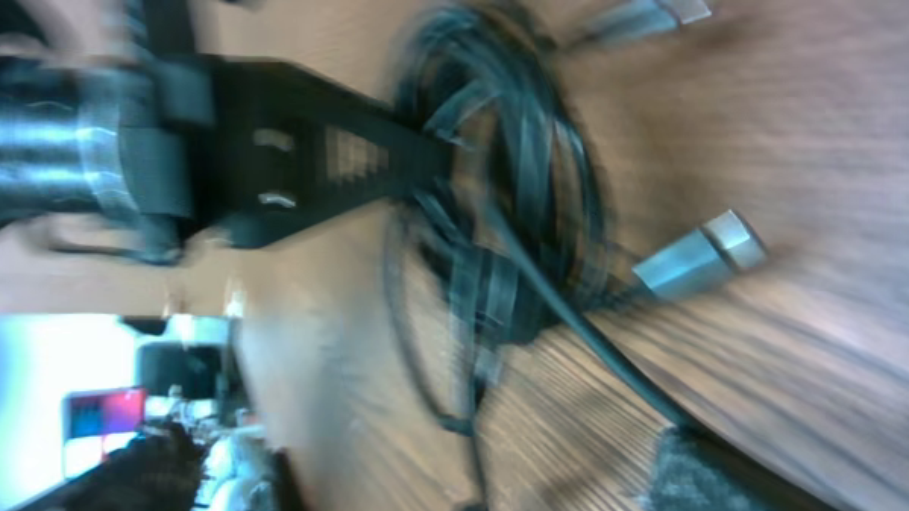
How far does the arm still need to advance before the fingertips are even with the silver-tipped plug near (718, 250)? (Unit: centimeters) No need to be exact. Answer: 5
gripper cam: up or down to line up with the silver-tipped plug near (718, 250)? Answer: up
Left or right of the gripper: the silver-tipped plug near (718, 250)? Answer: right
